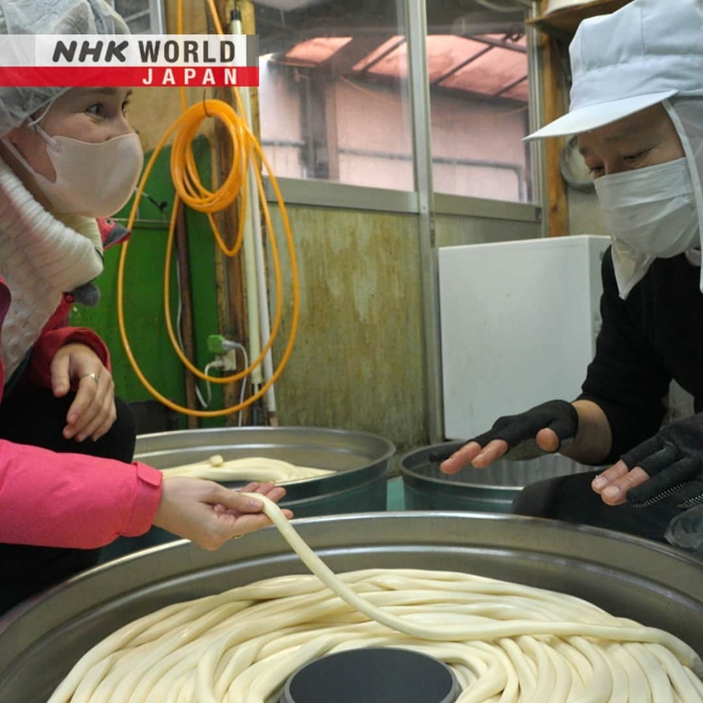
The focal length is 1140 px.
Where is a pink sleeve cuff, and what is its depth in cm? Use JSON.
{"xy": [144, 500], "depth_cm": 130.8}
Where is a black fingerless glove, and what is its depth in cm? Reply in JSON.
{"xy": [529, 429], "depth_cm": 158.9}
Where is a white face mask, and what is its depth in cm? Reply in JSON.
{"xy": [651, 208], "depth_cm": 157.7}
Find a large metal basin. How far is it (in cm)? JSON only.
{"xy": [284, 446], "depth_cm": 221.0}
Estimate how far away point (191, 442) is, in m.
2.206
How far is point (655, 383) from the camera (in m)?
1.820
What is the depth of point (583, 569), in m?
1.421
